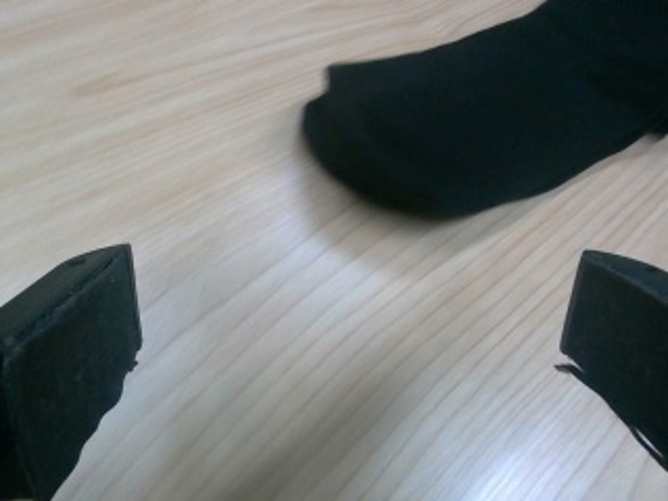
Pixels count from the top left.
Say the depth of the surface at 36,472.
58 mm
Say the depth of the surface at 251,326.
137 mm
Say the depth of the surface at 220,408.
124 mm
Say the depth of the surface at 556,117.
205 mm
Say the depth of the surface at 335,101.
171 mm
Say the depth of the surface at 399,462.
126 mm
